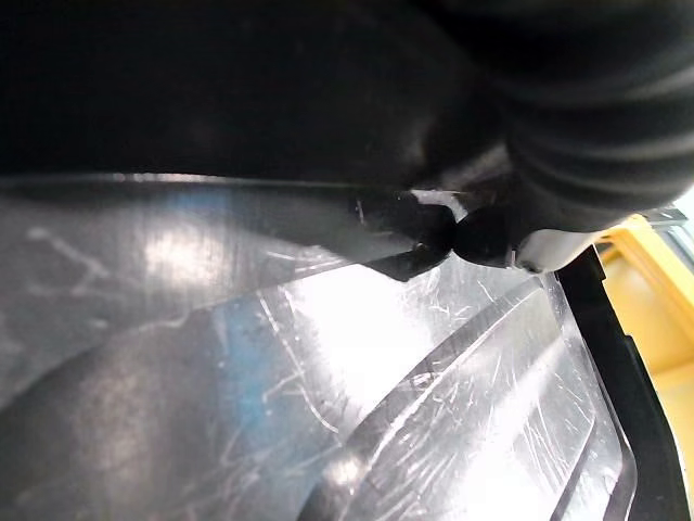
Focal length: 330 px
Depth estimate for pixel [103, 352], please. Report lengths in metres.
0.098 meters

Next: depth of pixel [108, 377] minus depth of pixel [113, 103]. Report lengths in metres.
0.044 meters

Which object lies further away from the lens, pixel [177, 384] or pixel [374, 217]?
pixel [374, 217]

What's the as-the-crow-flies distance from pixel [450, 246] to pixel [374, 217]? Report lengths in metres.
0.033 meters

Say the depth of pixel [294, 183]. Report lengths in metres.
0.084 meters

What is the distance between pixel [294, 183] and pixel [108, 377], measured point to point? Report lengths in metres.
0.076 meters

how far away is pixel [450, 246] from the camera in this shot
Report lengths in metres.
0.113 meters

